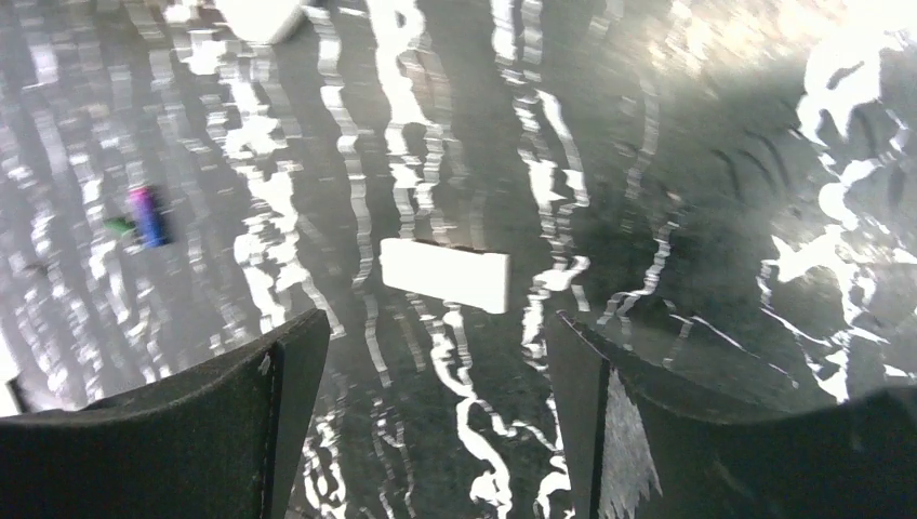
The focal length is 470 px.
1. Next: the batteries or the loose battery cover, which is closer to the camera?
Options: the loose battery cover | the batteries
the loose battery cover
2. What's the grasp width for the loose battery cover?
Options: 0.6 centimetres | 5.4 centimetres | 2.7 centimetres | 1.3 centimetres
2.7 centimetres
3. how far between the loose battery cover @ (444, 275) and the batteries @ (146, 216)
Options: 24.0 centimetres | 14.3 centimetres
24.0 centimetres
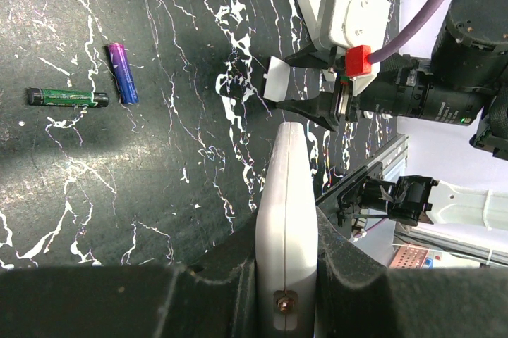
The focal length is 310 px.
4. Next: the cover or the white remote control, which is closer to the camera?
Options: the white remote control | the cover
the white remote control
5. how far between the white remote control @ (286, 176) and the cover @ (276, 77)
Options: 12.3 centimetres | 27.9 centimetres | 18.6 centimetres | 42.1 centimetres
27.9 centimetres
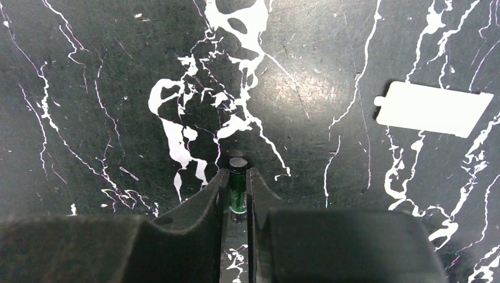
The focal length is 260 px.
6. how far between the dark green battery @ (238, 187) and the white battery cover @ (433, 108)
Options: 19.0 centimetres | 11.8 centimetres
11.8 centimetres
